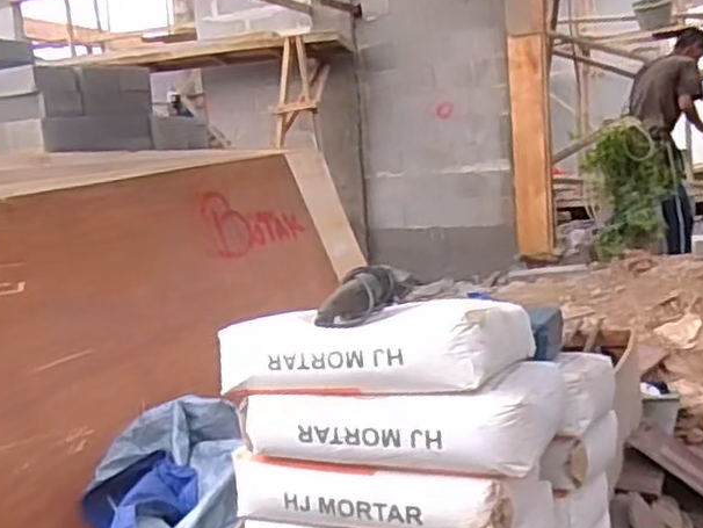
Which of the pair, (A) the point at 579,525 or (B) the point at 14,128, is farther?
(B) the point at 14,128

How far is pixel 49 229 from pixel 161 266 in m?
0.489

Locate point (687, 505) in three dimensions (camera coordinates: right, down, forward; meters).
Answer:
(0.897, 0.645, 2.140)

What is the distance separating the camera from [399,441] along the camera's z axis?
1.298 meters

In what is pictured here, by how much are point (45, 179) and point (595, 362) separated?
5.699ft

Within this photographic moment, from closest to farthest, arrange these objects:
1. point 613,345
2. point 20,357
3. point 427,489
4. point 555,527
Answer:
point 427,489
point 555,527
point 20,357
point 613,345

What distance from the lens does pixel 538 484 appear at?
1.456m

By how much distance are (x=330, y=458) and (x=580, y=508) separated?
569 millimetres

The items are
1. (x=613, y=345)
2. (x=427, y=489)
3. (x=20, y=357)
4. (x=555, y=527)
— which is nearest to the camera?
(x=427, y=489)

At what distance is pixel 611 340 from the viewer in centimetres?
258.4

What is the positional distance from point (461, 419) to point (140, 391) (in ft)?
5.238

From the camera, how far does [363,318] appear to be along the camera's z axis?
1.332 m

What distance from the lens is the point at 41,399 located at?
228.9 centimetres

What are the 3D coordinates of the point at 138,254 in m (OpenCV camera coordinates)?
(-0.740, -0.032, 2.691)

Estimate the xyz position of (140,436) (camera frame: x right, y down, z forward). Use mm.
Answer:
(-624, 512, 2304)

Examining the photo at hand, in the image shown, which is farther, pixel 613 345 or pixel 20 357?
pixel 613 345

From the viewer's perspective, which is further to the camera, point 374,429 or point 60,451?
point 60,451

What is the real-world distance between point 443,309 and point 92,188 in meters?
1.646

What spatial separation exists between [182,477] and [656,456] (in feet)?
4.223

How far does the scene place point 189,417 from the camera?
91.03 inches

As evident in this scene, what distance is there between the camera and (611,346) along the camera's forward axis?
2574 mm

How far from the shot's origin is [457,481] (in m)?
1.278

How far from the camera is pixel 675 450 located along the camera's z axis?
222.9cm
